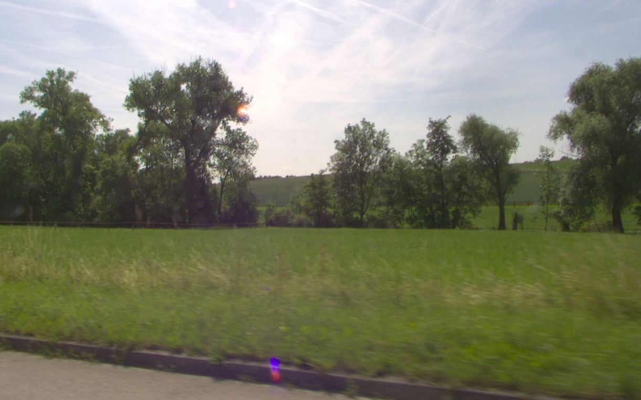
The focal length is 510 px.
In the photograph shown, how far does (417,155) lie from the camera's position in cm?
7929

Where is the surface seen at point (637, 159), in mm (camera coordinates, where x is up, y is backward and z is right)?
(4160, -61231, 34070)

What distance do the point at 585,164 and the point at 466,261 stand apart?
48356 millimetres

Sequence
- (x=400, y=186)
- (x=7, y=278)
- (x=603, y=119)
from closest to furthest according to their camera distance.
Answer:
(x=7, y=278) → (x=603, y=119) → (x=400, y=186)

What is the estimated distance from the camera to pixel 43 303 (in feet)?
20.0

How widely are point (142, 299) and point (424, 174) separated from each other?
245 feet

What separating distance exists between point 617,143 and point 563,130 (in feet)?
20.7

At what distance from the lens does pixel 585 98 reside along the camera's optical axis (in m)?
67.4

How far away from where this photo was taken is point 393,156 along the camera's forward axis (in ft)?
252

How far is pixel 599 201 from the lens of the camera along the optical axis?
63.9 meters

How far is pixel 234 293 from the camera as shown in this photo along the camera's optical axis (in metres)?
6.85

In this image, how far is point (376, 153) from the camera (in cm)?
8067

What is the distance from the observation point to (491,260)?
74.6 feet

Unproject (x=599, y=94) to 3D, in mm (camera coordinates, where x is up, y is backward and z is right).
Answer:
(11280, -62222, 30709)

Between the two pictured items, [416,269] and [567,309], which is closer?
[567,309]

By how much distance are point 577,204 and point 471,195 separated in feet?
47.6

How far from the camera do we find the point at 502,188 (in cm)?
7309

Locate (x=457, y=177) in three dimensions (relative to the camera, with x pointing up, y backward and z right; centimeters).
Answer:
(316, -7773, 1938)

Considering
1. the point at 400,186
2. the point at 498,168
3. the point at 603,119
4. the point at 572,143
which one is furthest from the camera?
the point at 400,186

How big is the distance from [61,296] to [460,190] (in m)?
72.4

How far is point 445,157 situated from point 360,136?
12784 millimetres

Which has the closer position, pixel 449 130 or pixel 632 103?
pixel 632 103

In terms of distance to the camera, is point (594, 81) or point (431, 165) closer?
point (594, 81)
